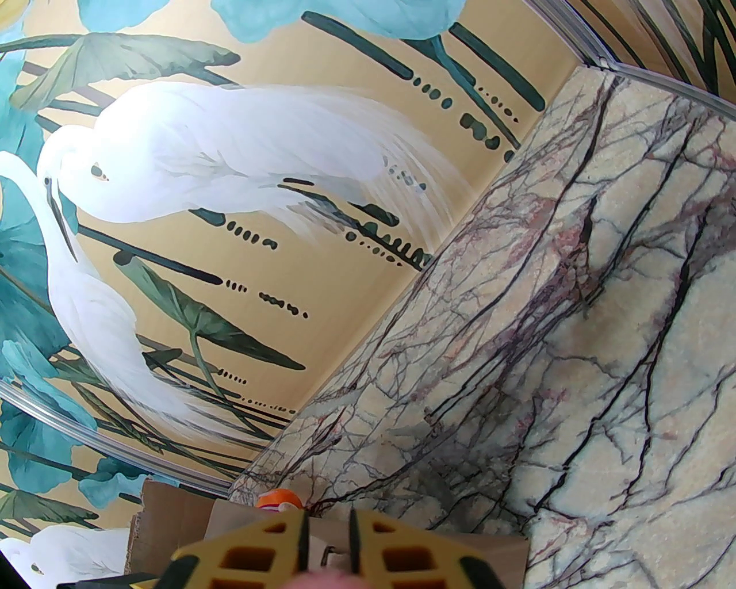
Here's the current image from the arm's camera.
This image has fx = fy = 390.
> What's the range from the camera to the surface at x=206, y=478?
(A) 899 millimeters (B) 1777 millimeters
(A) 899 millimeters
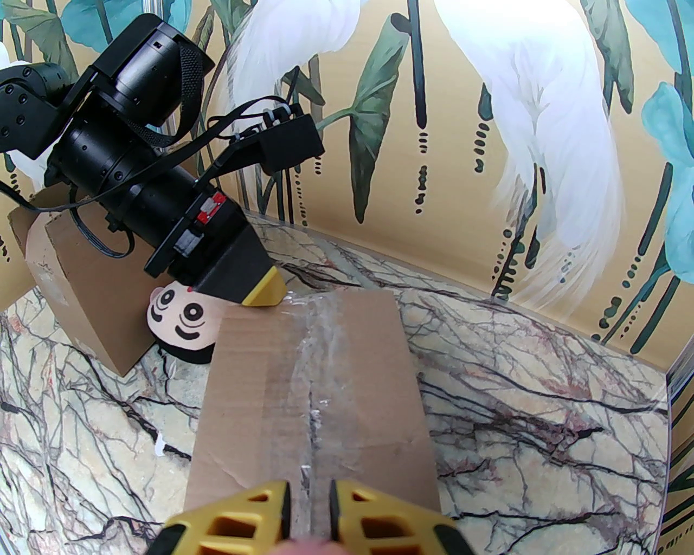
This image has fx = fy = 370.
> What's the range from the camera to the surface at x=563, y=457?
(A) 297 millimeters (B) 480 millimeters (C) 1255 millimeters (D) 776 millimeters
(A) 297 millimeters
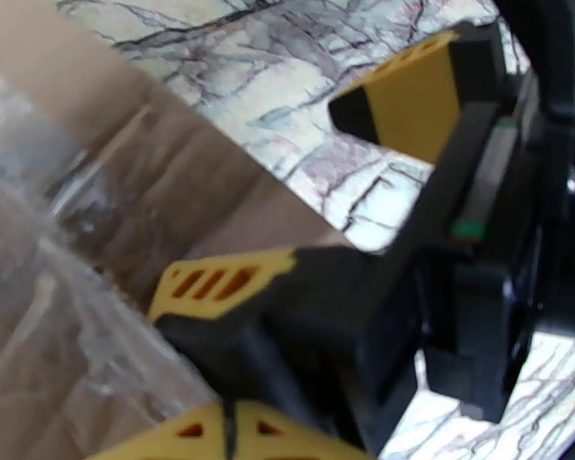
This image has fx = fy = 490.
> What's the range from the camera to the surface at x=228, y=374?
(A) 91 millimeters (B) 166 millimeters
(A) 91 millimeters
